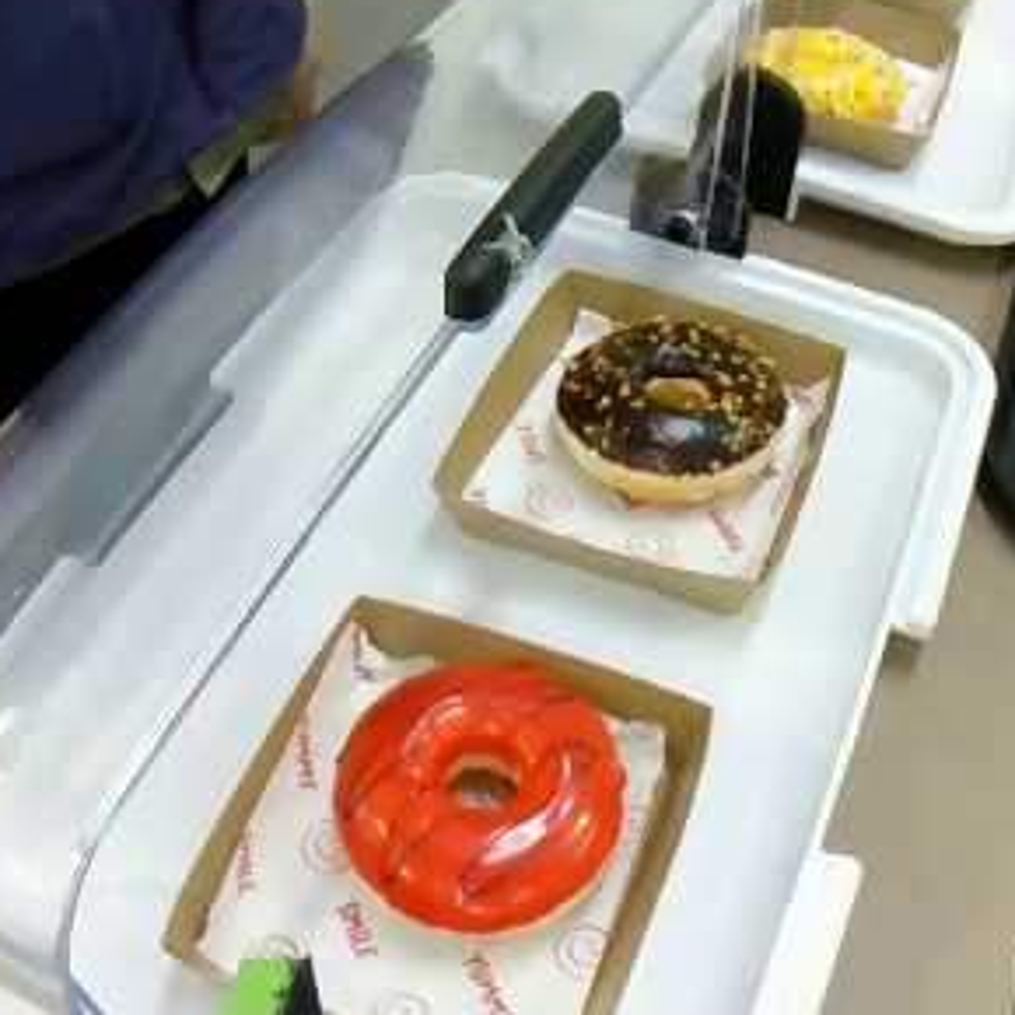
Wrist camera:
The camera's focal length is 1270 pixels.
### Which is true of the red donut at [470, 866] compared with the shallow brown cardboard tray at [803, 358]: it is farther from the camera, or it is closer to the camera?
closer

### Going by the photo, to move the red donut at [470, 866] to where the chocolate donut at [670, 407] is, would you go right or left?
right

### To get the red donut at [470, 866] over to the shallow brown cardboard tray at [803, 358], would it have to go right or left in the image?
right

